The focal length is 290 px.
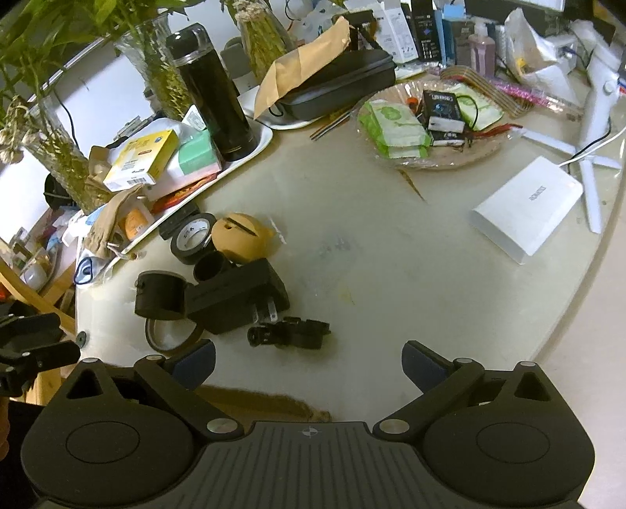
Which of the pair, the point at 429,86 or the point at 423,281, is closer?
the point at 423,281

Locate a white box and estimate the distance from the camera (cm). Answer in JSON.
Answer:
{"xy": [526, 209], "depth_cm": 23.7}

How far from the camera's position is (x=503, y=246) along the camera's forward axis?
244mm

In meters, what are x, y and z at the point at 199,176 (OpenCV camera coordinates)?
(-0.175, -0.151, 0.428)

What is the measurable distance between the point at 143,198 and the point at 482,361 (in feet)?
1.61

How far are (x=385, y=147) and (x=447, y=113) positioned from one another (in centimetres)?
10.4

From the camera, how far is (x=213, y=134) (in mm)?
418

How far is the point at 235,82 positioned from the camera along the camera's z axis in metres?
0.70

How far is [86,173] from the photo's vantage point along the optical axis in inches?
17.08

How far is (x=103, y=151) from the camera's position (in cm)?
48.0

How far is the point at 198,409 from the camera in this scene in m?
0.06

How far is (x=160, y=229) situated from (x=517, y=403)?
448 mm

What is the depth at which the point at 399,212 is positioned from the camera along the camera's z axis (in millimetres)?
309

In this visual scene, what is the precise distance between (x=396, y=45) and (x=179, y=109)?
465mm

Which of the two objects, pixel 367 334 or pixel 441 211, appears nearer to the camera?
pixel 367 334

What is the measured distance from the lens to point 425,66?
47.3 centimetres

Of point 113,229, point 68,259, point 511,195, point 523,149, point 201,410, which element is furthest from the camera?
point 68,259

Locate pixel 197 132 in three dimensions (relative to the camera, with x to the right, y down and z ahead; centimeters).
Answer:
(-19.0, -23.6, 43.4)

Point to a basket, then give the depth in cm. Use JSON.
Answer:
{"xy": [430, 162], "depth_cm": 31.9}
